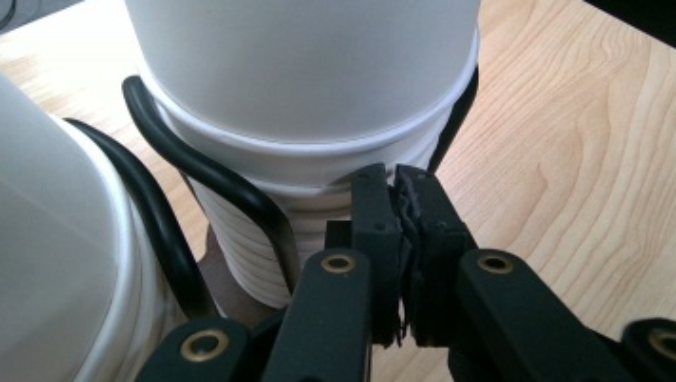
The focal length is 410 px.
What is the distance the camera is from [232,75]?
7.9 cm

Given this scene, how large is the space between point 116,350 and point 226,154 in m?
0.047

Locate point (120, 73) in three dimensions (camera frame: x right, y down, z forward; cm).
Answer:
(-15.3, -8.3, 29.4)

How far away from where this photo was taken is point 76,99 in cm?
27.8

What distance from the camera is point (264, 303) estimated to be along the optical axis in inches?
7.77

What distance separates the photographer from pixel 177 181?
249 millimetres

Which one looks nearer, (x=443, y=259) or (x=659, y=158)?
(x=443, y=259)

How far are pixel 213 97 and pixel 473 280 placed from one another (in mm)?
56

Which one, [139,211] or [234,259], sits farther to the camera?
[234,259]

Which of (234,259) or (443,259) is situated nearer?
(443,259)

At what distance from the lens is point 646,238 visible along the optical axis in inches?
9.52

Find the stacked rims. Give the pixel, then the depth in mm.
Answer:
[240,240], 143 mm

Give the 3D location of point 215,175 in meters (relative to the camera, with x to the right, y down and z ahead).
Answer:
(-0.030, -0.004, 0.101)

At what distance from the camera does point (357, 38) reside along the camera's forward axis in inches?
2.98

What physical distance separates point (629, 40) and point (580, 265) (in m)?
0.233

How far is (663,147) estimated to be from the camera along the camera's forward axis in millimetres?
281

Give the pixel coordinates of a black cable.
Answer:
(223, 189)

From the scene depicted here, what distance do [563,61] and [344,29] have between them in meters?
0.318

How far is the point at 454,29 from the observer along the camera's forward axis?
0.283ft
